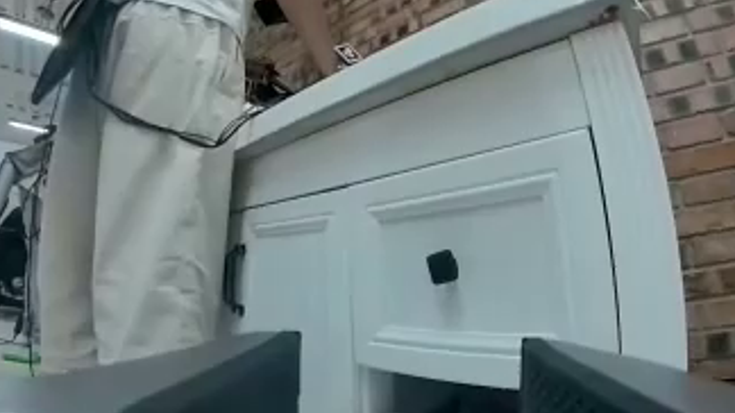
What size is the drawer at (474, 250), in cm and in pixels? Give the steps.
Real span ≈ 21.6 cm
Endpoints: (461, 158), (494, 385)
Apparent span = √((494 − 461)² + (385 − 158)²) = 229 px
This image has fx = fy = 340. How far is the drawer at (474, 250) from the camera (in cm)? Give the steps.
Depth = focal length × real span / apparent span = 340 × 21.6 / 229 = 32.1 cm
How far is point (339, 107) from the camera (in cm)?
43.2
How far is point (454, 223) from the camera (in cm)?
33.5
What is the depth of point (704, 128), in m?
0.556
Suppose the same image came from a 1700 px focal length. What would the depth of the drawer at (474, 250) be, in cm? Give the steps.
Depth = focal length × real span / apparent span = 1700 × 21.6 / 229 = 160.3 cm
